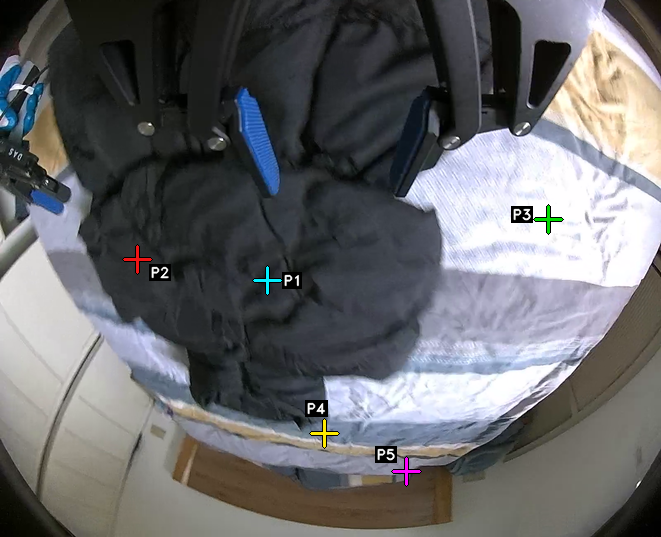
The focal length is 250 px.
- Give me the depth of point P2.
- approx. 23.8 centimetres
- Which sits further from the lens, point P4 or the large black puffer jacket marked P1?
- point P4
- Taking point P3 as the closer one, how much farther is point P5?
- approx. 76.6 centimetres
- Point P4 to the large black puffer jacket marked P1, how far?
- approx. 80.8 centimetres
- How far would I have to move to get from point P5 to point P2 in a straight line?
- approx. 151.6 centimetres
